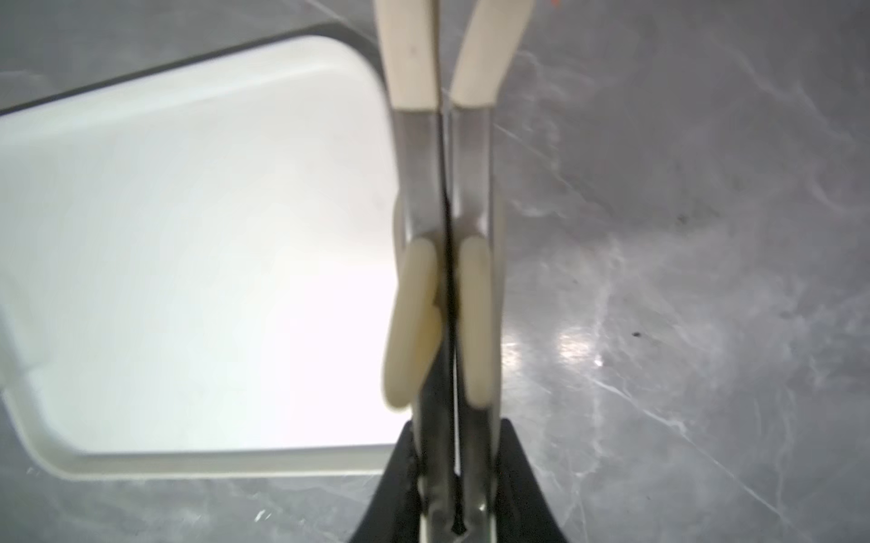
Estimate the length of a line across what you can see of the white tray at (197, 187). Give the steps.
Actual span ~ 23.9 cm
Edges: (189, 65), (207, 475)
Apparent span = sqrt((207 - 189)**2 + (475 - 65)**2) = 410 px
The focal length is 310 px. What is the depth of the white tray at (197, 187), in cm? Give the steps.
Depth = focal length * actual span / apparent span = 310 * 23.9 / 410 = 18.1 cm
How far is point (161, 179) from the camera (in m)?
0.177
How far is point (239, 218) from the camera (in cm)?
17.5
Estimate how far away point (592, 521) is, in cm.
18.6
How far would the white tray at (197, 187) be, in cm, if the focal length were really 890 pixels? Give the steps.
Depth = focal length * actual span / apparent span = 890 * 23.9 / 410 = 51.9 cm
